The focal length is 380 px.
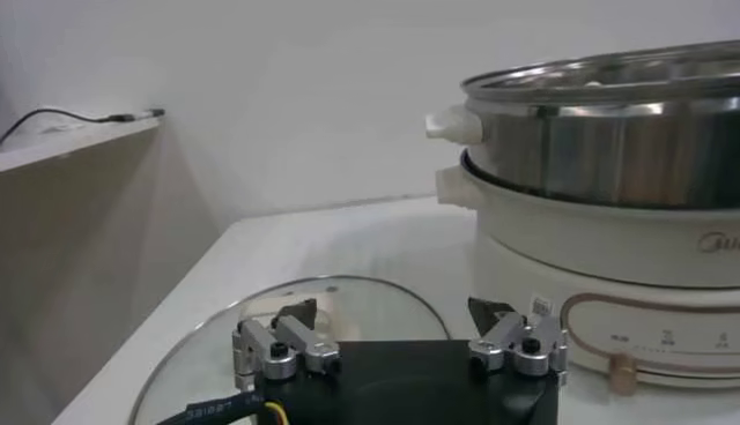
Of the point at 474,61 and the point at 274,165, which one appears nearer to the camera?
the point at 474,61

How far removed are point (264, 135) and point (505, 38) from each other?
1.453 feet

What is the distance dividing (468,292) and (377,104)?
380 millimetres

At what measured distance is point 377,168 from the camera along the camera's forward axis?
0.702m

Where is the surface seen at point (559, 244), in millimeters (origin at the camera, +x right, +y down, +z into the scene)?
(134, 20, 273)

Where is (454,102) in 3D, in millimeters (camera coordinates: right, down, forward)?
(140, -197, 655)

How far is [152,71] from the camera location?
650mm

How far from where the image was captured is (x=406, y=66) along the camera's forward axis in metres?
0.635

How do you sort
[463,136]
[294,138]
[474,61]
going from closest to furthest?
[463,136] < [474,61] < [294,138]

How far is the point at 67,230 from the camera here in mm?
761

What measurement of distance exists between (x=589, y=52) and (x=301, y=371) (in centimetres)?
68.4

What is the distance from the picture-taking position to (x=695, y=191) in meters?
0.210

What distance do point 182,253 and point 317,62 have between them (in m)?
0.469

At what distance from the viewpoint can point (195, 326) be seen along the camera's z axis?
434mm

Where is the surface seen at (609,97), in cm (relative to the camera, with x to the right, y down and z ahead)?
(13.3, -6.7, 21.2)

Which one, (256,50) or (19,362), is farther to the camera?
(19,362)

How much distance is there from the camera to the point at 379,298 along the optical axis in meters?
0.426

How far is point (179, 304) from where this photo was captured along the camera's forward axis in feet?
1.591

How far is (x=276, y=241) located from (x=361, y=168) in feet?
0.679

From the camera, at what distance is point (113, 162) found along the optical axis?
0.709m

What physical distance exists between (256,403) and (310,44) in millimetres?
606

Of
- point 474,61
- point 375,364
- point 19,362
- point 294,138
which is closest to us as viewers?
point 375,364

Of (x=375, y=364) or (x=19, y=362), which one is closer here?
(x=375, y=364)
